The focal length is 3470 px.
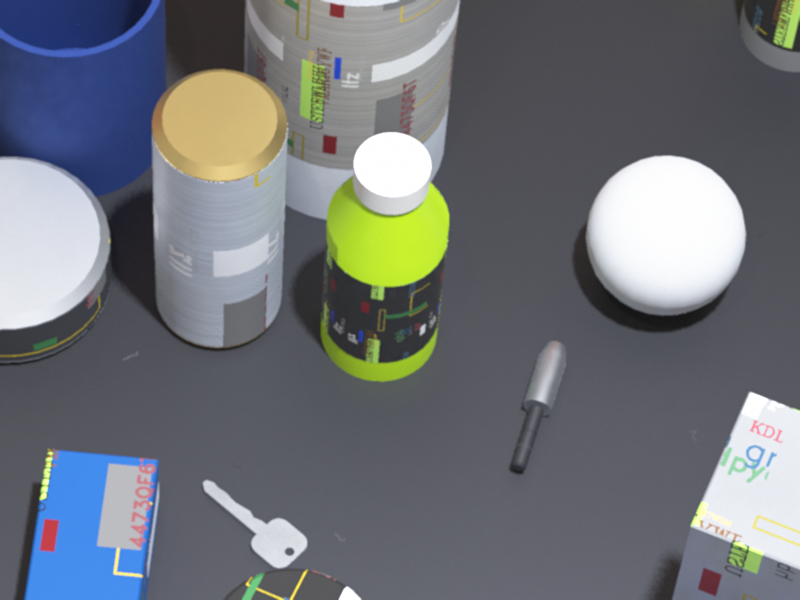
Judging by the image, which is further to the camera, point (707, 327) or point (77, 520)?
point (707, 327)

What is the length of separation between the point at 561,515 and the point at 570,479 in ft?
0.057

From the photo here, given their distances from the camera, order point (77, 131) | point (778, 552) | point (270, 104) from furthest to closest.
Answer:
point (77, 131) > point (270, 104) > point (778, 552)

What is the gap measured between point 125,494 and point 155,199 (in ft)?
0.390

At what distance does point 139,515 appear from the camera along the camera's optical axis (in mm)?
1371

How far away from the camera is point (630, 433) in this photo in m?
1.446

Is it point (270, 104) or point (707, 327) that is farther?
point (707, 327)

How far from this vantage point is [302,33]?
138.7 centimetres

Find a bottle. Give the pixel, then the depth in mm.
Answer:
(384, 262), 1377 mm

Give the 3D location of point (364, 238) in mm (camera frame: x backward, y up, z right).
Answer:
(-1374, 24, -14)

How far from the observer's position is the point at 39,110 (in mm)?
1440

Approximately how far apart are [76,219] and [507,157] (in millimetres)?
197

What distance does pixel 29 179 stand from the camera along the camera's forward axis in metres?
1.456

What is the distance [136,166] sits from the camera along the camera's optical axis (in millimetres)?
1493

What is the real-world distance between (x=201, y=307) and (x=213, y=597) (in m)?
0.121

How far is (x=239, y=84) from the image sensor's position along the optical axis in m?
1.366

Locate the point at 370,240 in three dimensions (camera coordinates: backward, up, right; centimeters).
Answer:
(-137.3, 2.4, -1.2)

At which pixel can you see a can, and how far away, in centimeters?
(219,206), 136.2 centimeters

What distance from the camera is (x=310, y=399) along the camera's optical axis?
1.447 m
